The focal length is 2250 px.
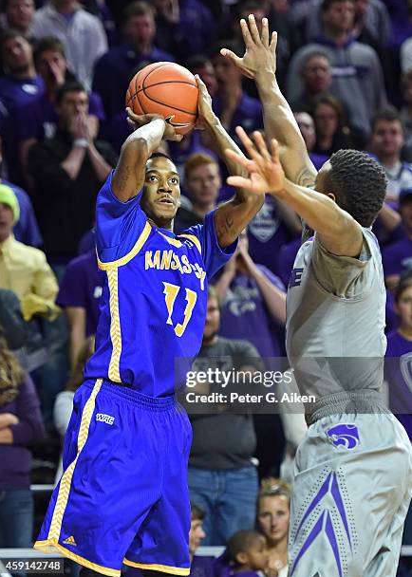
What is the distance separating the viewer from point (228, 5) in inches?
1010

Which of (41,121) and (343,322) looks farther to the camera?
(41,121)

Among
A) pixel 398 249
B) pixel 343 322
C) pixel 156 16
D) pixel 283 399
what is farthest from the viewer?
pixel 156 16

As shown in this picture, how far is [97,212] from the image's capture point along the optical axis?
1071 cm

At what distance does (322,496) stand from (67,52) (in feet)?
48.0

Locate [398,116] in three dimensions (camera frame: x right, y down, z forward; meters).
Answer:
(1.78, -1.60, 20.84)

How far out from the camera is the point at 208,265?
37.9ft

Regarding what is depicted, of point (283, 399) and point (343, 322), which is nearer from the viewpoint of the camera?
point (343, 322)

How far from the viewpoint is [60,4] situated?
23.4 metres

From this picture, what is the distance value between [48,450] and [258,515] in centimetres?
177

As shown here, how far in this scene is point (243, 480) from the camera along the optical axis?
14.7m

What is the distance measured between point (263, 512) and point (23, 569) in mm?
1683

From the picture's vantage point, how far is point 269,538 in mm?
13914

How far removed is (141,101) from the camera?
1150 cm

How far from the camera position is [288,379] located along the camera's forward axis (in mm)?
13500

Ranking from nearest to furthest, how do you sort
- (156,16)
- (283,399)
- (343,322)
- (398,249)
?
(343,322) → (283,399) → (398,249) → (156,16)

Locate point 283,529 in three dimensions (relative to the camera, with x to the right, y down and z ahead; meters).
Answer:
(0.48, 1.50, 14.07)

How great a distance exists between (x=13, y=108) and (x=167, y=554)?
10.4 meters

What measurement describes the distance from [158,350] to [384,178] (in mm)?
1470

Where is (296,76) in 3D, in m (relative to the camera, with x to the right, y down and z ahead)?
(0.91, -2.12, 22.48)

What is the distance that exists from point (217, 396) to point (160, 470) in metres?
4.03

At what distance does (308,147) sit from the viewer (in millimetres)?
19985

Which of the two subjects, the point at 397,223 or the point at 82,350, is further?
the point at 397,223
